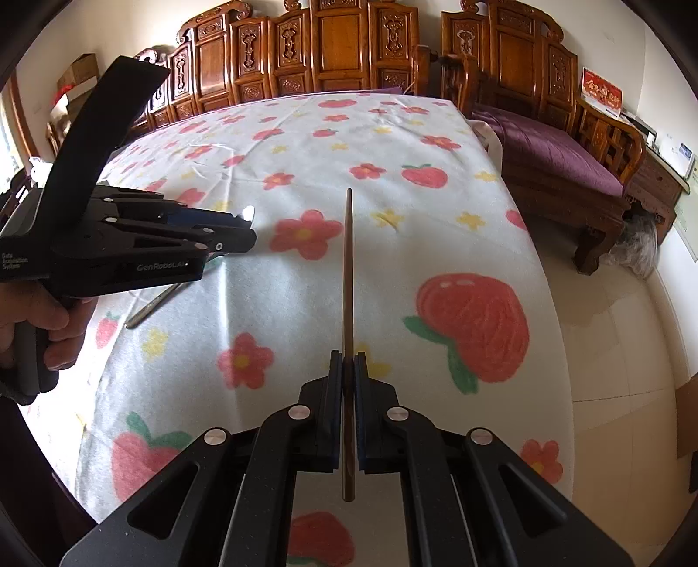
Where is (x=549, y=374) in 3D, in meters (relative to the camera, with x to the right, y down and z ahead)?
(0.123, 0.048, 0.124)

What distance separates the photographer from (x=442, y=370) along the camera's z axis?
0.441ft

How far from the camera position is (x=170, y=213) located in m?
0.155

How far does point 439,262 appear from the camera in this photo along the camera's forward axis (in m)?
0.178

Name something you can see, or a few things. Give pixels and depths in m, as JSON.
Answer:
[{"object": "purple cushion", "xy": [549, 152], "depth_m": 0.519}, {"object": "brown wooden chopstick", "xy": [347, 271], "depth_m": 0.159}]

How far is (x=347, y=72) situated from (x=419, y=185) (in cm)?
111.0

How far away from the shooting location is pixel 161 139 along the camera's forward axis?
0.499 m

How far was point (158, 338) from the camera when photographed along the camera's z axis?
15.5 cm

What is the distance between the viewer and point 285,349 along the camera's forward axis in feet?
0.485

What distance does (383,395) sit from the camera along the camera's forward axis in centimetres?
9.3

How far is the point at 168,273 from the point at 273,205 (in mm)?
146

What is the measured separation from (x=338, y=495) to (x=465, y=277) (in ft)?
0.498

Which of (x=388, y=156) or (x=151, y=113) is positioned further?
(x=151, y=113)

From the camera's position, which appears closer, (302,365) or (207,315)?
(302,365)

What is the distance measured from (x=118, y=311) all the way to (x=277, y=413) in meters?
0.203

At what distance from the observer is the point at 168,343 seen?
15.2cm

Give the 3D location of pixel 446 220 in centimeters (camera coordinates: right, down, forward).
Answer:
(8.2, -6.1, 20.6)

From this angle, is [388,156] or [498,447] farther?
[388,156]
